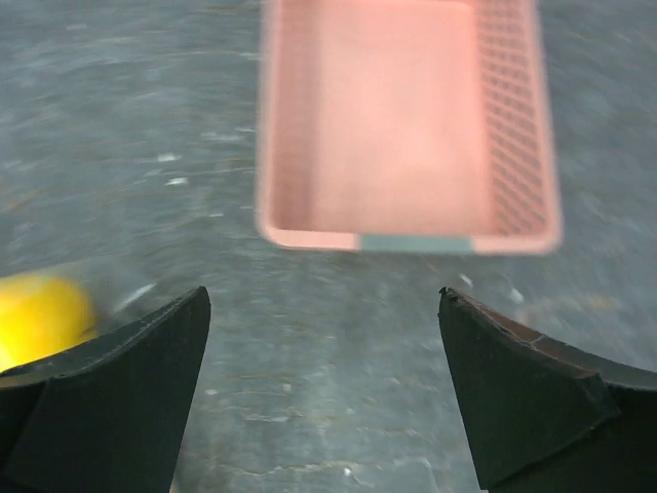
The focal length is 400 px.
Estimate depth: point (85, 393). Around 2.8 inches.
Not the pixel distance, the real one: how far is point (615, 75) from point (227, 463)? Around 20.8 inches.
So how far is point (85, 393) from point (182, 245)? Around 10.9 inches.
